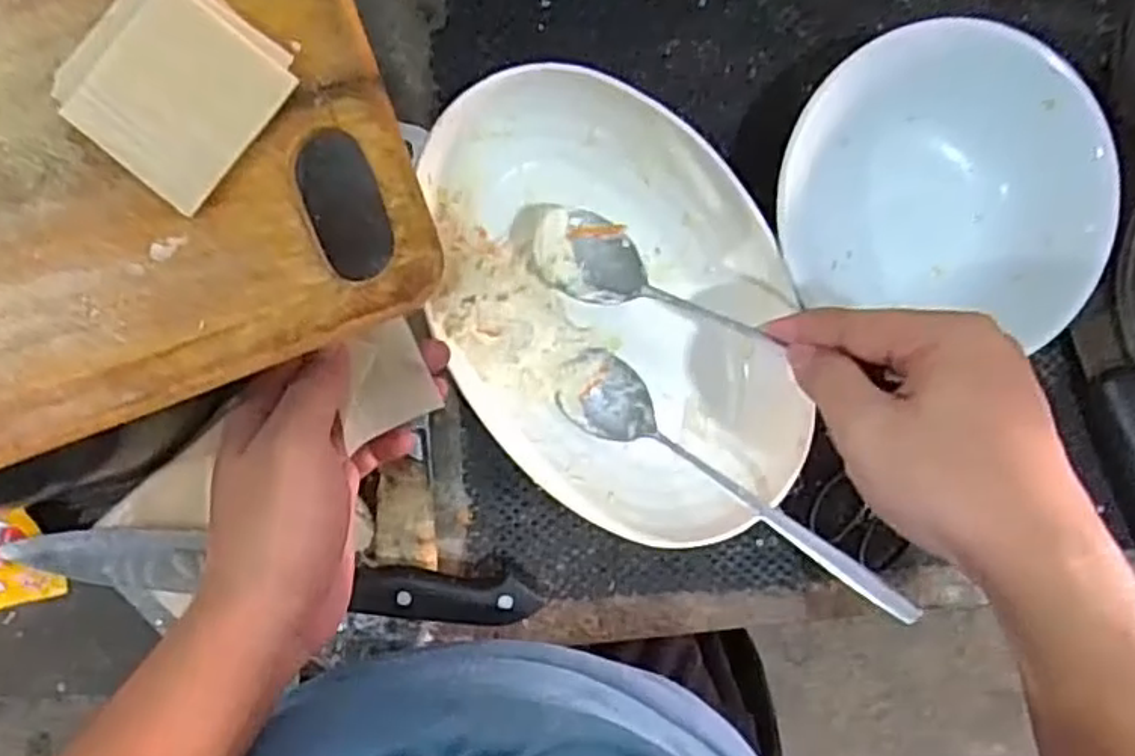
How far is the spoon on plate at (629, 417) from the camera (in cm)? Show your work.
Opposite edges: (572, 357), (906, 623)
Physical size ~ 20.7 cm
Size in the image = sqrt((906 - 572)**2 + (623 - 357)**2) = 427 px
Focal length ~ 880 px
Distance from the camera = focal length * physical size / size in the image = 880 * 20.7 / 427 = 42.7 cm
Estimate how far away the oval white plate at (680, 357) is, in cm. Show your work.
Opposite edges: (607, 74), (607, 532)
Physical size ~ 22.3 cm
Size in the image = 532 - 74 = 458 px
Distance from the camera = focal length * physical size / size in the image = 880 * 22.3 / 458 = 42.8 cm
